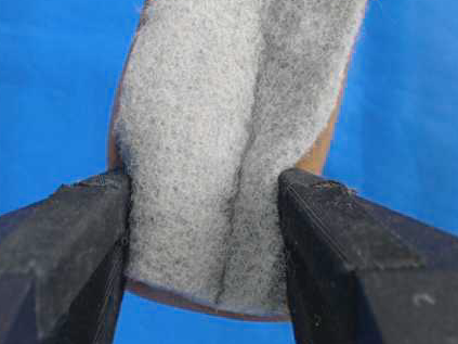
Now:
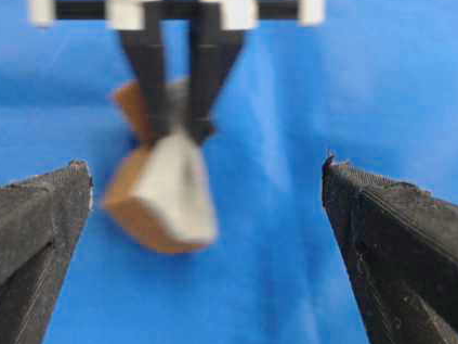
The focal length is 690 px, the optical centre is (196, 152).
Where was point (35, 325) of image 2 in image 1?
on the gripper
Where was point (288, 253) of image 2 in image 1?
hidden
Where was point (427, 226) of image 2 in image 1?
on the gripper
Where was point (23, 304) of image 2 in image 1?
on the gripper
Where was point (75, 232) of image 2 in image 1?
on the gripper
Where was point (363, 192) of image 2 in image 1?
on the gripper
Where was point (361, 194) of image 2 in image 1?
on the gripper
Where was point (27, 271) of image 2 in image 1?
on the gripper
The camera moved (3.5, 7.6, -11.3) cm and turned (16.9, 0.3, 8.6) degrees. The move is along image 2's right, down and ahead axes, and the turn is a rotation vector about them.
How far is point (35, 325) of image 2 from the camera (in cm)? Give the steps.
In image 1: it moves with the camera, so can't triangulate
Depth by eye ~ 13.2 cm
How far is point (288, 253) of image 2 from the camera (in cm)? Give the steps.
In image 1: hidden, so can't triangulate
Depth by eye ~ 37.3 cm
